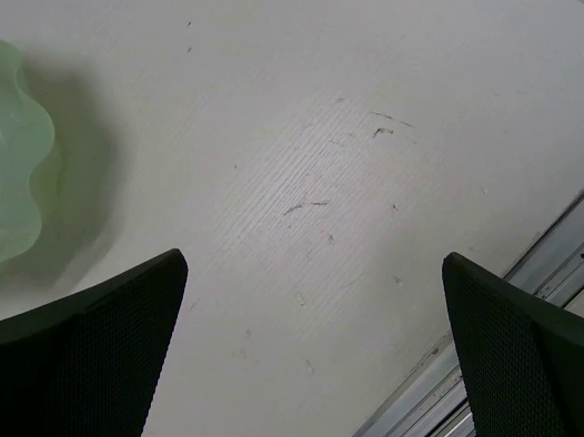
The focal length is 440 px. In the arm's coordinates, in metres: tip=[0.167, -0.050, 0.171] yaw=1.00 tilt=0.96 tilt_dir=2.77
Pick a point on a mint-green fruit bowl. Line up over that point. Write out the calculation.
Mint-green fruit bowl: at (26, 146)
Going straight down, the gripper lands at: (386, 247)
Error right in the image: about -0.273 m
Error up in the image: about 0.075 m
Image right, in the arm's axes = (cos(yaw), sin(yaw)) = (cos(1.00), sin(1.00)) = (0.540, 0.841)
Image up, in the arm's axes = (-sin(yaw), cos(yaw)) = (-0.841, 0.540)
Move = error right * image right + error up * image up = -0.273 * (0.540, 0.841) + 0.075 * (-0.841, 0.540) = (-0.210, -0.189) m
New position = tip + move = (0.167, -0.050) + (-0.210, -0.189) = (-0.043, -0.239) m
Length of the move = sqrt((-0.210)^2 + (-0.189)^2) = 0.283 m
Lined up before the move (within 0.02 m)? 0.283 >= 0.02, so no
